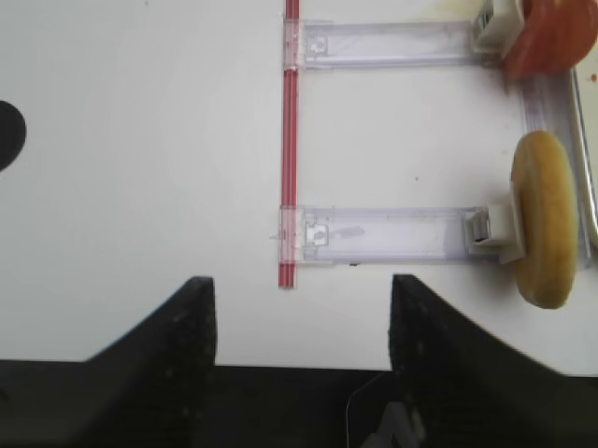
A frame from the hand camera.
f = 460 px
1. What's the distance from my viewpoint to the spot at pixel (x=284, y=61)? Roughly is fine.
Around 13 in.
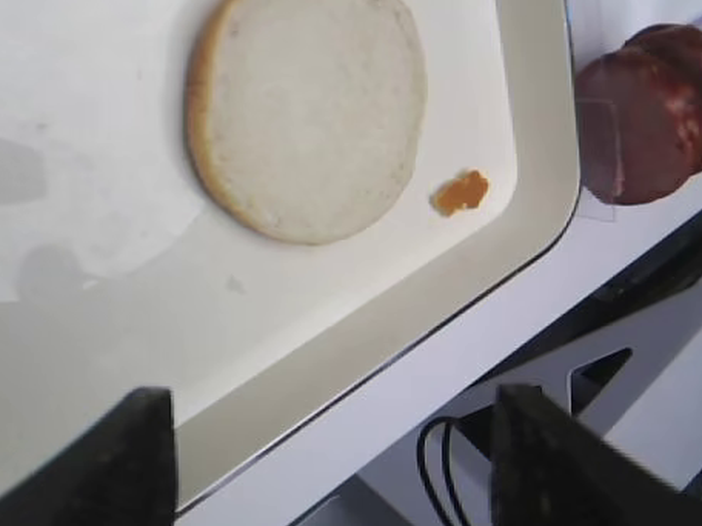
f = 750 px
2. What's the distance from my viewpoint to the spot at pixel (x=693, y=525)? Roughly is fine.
Around 3 in.
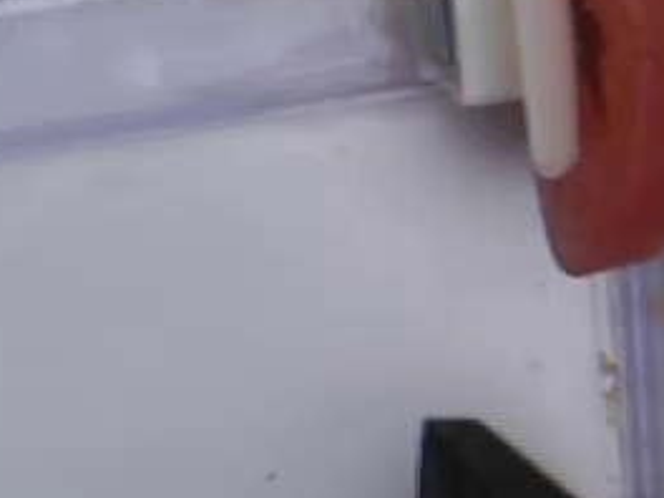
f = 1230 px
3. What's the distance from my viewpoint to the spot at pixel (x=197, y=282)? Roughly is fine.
Around 10 in.
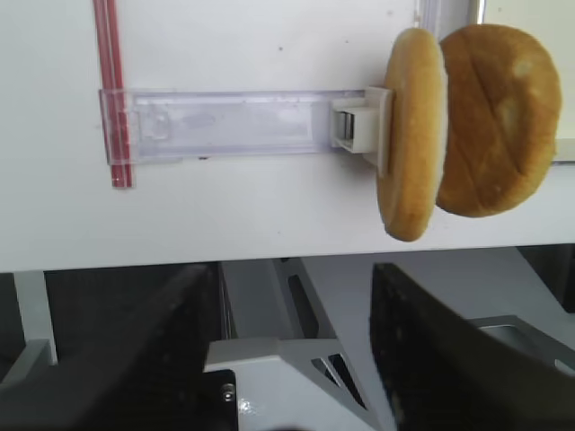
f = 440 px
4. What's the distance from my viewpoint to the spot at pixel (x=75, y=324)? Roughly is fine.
Around 41 in.
